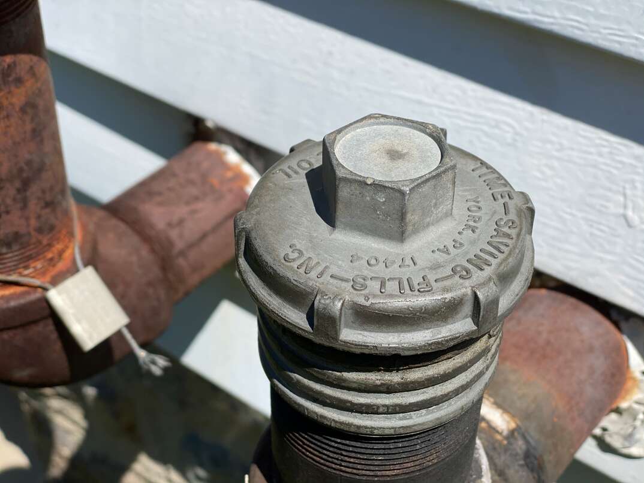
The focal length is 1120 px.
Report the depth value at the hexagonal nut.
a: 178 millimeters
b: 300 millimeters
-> b: 300 millimeters
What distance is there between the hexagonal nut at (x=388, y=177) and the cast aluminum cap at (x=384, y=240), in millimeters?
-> 17 millimeters
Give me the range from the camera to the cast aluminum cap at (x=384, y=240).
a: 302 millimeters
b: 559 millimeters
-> a: 302 millimeters
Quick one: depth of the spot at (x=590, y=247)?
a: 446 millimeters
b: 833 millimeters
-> a: 446 millimeters
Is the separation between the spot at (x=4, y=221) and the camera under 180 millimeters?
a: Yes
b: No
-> b: No
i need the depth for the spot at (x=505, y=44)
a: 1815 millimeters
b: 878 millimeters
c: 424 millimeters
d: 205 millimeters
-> c: 424 millimeters
